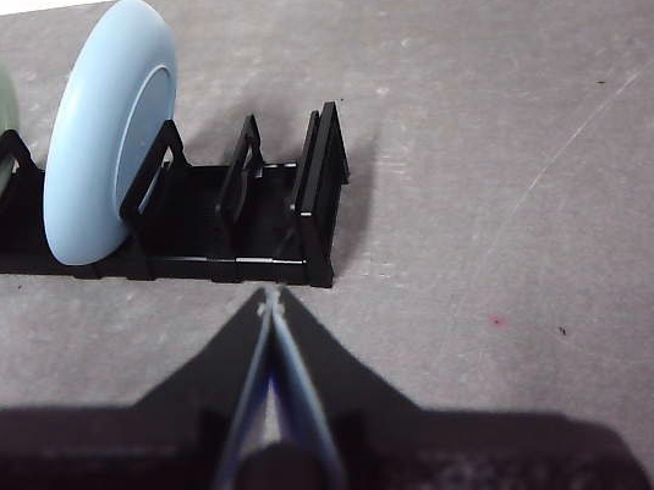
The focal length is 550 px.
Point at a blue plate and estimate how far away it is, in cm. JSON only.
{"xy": [120, 93], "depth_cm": 33.5}
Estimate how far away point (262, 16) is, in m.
0.700
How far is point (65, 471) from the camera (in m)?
0.052
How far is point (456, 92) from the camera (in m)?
0.510
